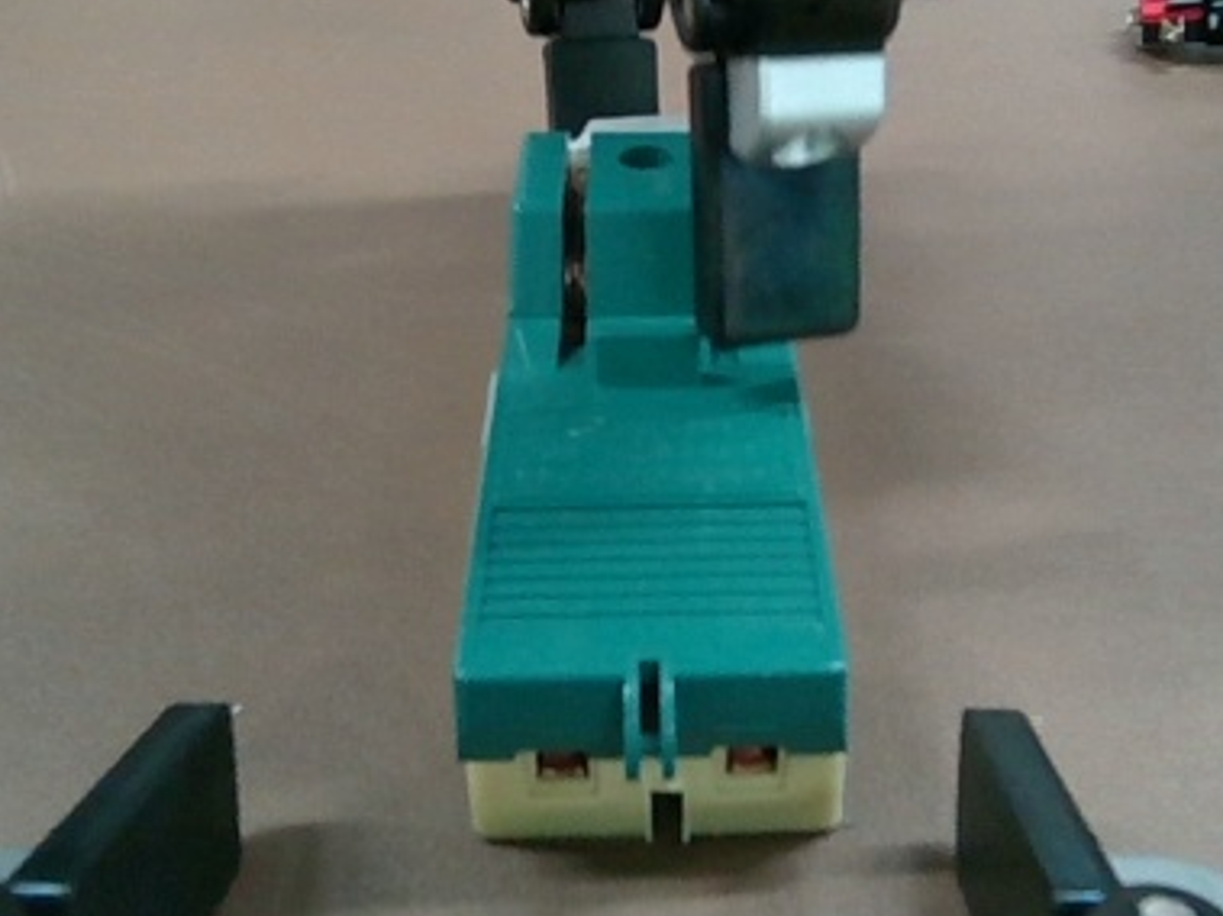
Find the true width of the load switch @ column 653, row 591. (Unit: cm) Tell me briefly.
In reality, the load switch @ column 653, row 591 is 4.2 cm wide.
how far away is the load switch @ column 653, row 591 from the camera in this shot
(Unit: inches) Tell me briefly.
The load switch @ column 653, row 591 lies at roughly 5.6 in from the camera.
